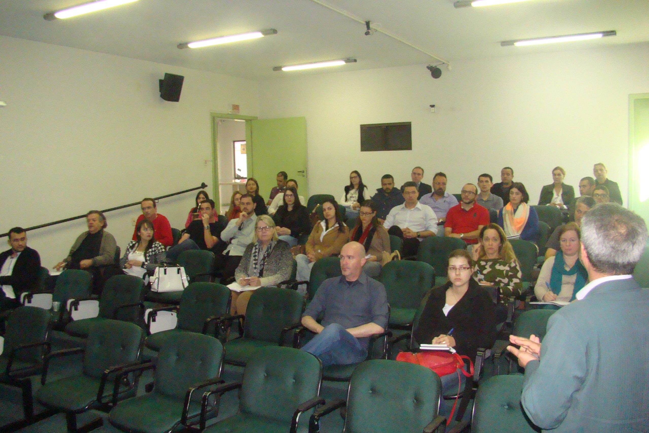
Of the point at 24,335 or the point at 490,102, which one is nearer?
the point at 24,335

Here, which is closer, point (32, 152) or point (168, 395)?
point (168, 395)

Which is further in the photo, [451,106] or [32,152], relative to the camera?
[451,106]

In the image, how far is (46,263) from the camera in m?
6.59

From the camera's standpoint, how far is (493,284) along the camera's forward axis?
389 cm

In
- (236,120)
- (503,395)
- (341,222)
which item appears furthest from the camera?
(236,120)

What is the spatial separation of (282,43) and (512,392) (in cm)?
576

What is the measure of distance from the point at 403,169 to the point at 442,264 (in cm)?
405

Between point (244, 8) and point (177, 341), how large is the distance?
3.66 m

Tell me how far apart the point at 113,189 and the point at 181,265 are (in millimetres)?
2659

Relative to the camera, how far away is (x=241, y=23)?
5879 millimetres

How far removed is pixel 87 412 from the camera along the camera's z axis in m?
3.58

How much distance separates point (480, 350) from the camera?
2934mm

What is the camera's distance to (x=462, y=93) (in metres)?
8.23

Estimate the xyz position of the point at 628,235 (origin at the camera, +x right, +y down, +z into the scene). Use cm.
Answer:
(85, 5, 142)

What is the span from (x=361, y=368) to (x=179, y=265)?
314 cm

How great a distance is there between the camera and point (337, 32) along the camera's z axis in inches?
251

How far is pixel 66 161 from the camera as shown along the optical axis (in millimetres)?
6773

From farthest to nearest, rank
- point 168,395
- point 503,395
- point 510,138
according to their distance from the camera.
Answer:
point 510,138
point 168,395
point 503,395

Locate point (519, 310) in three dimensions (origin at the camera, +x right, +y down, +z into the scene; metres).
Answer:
(1.66, 0.80, 4.34)

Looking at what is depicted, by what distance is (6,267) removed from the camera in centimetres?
523

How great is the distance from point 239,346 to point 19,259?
3.02 meters

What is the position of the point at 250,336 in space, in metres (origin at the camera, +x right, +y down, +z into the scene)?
(-0.55, 0.89, 3.79)
